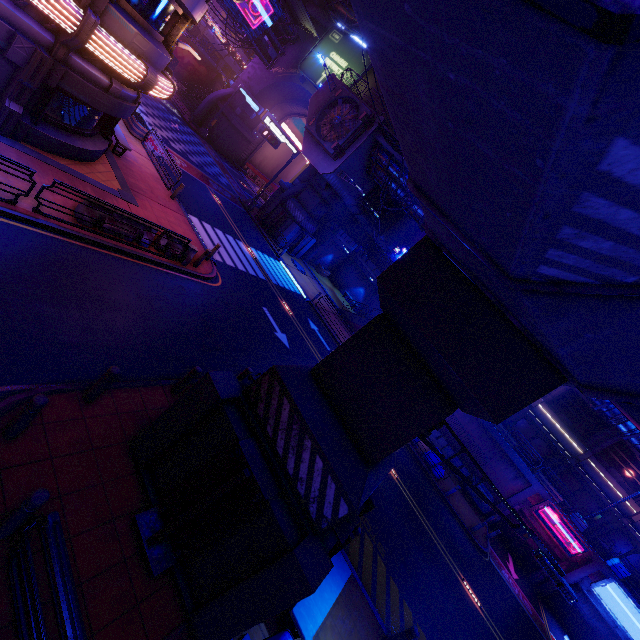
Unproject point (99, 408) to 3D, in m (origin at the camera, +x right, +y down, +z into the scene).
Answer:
(-4.81, 1.93, 6.98)

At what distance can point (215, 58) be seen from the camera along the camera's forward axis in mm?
53469

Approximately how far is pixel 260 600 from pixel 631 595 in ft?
95.6

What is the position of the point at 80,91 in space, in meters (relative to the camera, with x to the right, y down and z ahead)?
(-8.14, -7.77, 10.88)

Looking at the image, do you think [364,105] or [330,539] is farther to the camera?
[364,105]

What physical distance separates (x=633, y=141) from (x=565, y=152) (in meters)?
0.21

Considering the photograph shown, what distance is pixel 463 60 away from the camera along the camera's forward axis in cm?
143

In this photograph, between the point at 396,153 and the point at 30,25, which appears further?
the point at 396,153

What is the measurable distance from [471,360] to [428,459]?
19782 millimetres

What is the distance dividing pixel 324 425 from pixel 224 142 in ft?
142

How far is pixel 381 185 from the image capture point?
26938 mm

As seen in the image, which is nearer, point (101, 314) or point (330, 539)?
point (330, 539)

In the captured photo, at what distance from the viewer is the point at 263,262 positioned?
24.0 m

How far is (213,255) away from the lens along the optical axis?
17.7 meters

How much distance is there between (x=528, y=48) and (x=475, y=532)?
25485 millimetres

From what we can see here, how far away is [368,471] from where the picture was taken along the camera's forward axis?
572 centimetres

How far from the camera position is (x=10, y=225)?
8.60 metres

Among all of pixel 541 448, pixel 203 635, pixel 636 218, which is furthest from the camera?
pixel 541 448

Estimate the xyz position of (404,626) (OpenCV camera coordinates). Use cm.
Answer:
(266, 965, 1007)

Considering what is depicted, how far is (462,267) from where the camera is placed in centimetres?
486

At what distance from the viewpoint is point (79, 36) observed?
9.41 metres

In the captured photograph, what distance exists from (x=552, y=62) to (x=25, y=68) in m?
14.4

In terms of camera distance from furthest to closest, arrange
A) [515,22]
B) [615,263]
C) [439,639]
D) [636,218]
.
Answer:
1. [439,639]
2. [615,263]
3. [636,218]
4. [515,22]
